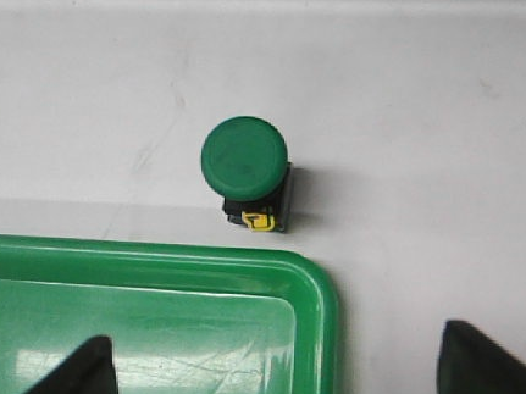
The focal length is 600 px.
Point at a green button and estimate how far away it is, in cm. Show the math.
Position in the image: (243, 153)
Edge pixels: (201, 158), (287, 158)
Apparent size = 287 − 201 = 86 px
True size ≈ 3.7 cm
Depth = focal length × true size / apparent size = 600 × 3.7 / 86 = 25.8 cm
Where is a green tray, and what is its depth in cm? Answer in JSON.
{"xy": [221, 333], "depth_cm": 31.8}
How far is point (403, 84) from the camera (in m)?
0.34
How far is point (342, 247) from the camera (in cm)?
32.3
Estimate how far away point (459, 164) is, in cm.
32.9
